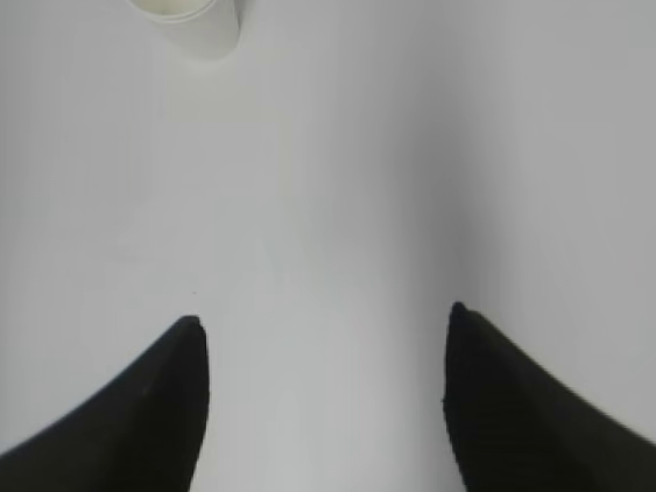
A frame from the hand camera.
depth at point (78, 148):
44.7 cm
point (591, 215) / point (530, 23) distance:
15.5 cm
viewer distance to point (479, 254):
42.3 cm
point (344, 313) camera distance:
42.2 cm
